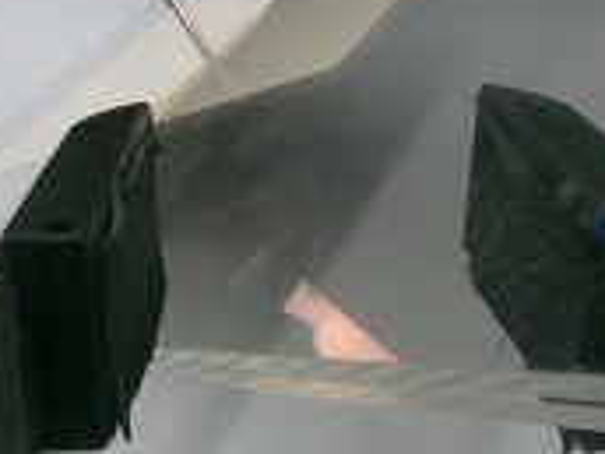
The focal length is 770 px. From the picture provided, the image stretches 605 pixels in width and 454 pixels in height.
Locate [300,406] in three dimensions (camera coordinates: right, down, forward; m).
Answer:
(-0.001, 0.052, 0.223)

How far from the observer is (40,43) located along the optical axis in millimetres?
394

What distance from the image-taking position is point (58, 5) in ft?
1.387

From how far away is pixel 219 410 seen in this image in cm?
22.7

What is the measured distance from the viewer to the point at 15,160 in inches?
12.80

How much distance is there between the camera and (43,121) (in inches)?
13.36

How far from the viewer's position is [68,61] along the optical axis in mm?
378

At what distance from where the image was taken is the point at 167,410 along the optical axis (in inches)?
9.01

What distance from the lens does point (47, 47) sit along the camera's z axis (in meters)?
0.391

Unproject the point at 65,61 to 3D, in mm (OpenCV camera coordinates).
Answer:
(-121, -84, 379)

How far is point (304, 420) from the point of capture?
0.722 feet
